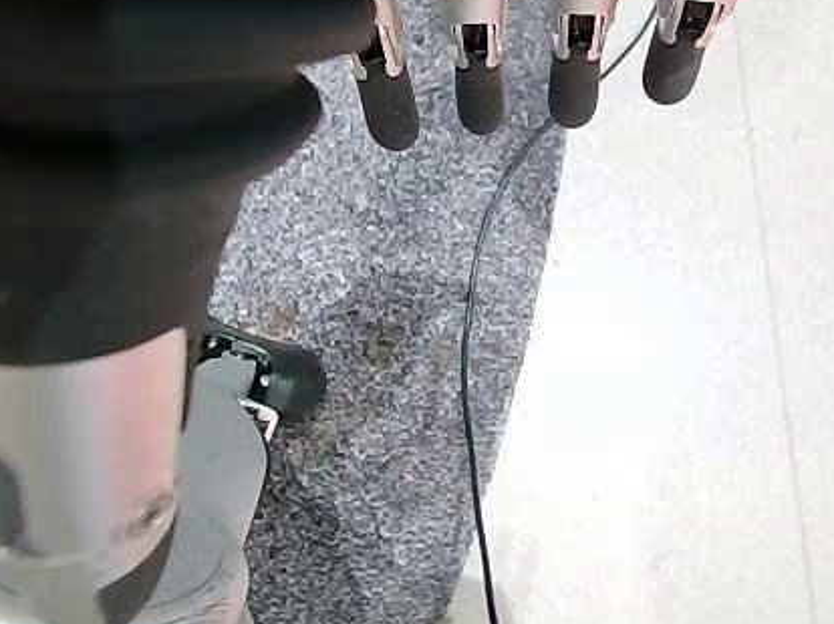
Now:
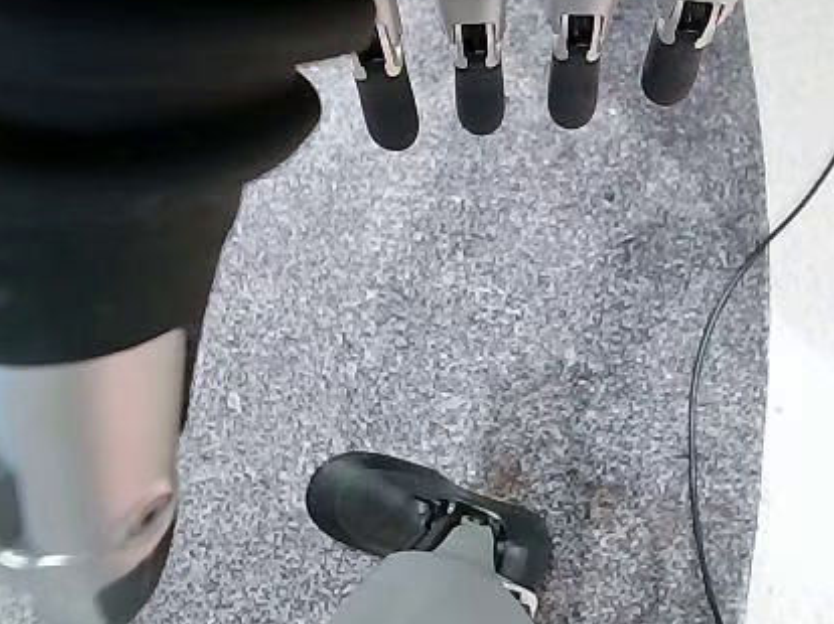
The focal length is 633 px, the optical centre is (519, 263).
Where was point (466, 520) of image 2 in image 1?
[228, 354]
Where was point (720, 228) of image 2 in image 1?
[526, 88]
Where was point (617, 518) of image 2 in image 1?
[394, 355]
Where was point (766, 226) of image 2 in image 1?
hidden
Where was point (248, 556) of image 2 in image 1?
out of view
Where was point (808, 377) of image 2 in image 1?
[585, 235]
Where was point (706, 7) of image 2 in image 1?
on the gripper
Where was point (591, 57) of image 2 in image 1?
on the gripper
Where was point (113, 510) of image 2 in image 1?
on the gripper
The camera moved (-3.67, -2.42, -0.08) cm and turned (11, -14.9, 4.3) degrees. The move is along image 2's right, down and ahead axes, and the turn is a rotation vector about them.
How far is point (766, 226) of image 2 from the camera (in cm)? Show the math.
Same point in image 1: hidden, so can't triangulate
Estimated depth ≈ 60.2 cm
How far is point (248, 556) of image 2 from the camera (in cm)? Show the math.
Same point in image 1: out of view, so can't triangulate
Estimated depth ≈ 49.8 cm
